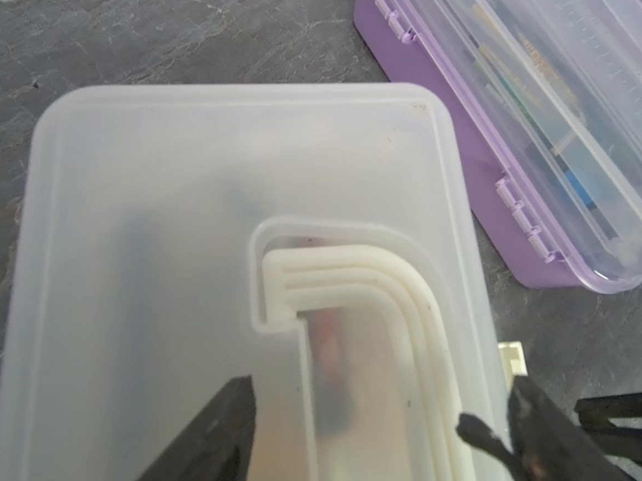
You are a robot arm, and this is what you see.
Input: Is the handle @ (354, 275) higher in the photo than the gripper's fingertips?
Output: Yes.
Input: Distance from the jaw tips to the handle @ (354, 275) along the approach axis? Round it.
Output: Roughly 3 cm ahead of the tips.
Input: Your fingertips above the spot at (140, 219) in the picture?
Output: No.
